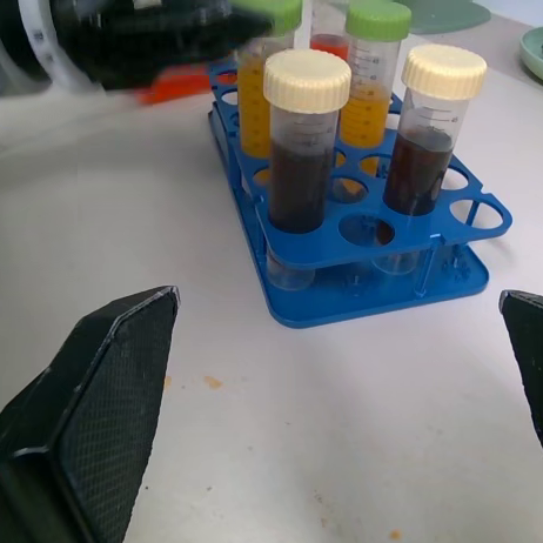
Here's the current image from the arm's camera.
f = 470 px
- Tell me the distance from the viewpoint to the cream cap near (307, 81). (Unit: centimetres) A rough figure will do. Digits only.
= 17
- How broad is the cream cap near (307, 81) (centimetres)? A rough figure will do. Digits only.
= 3
- How far into the scene is the blue rack, counting from the camera (centimetres)? A rough figure will do. Digits only.
= 25
